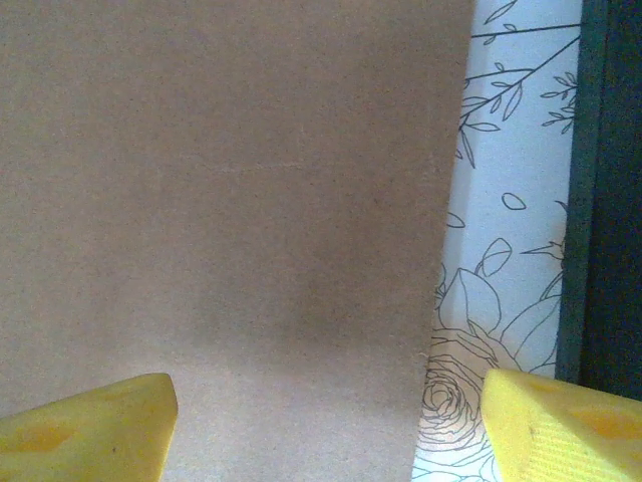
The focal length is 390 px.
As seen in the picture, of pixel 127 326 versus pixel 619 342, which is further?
pixel 127 326

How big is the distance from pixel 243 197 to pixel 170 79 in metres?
0.040

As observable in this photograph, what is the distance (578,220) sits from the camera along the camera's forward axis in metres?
0.091

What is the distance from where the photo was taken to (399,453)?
0.104 m

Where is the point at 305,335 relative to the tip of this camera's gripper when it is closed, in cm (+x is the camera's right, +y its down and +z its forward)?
(-0.6, -1.0, 1.4)

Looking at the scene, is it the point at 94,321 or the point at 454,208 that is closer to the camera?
the point at 454,208

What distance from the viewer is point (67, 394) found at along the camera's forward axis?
0.412 ft

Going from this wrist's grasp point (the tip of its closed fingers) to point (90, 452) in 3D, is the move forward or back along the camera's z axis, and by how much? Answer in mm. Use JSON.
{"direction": "back", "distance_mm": 31}

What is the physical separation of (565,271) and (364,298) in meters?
0.049

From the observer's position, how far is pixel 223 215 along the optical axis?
109 millimetres

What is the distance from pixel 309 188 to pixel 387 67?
3.6 cm

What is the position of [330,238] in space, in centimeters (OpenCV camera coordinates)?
(0.2, -0.1, 10.4)

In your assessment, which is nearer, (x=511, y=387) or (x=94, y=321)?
(x=511, y=387)

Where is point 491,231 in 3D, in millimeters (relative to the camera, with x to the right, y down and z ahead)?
(41, -2, 97)

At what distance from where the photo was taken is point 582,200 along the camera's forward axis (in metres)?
0.090

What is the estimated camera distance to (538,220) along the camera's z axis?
9.4cm

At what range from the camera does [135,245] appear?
4.57 inches

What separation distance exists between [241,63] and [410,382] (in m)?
0.096

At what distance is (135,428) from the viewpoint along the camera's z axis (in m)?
0.076

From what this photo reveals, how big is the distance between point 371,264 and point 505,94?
0.052 metres

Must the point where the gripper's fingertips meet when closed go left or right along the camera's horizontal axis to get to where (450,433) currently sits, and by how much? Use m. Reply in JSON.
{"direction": "right", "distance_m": 0.032}

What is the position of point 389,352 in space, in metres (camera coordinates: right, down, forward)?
(0.017, 0.029, 0.102)

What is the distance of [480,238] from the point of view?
0.319 ft

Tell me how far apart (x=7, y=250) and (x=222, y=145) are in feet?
0.272

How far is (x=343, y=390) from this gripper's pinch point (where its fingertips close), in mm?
14
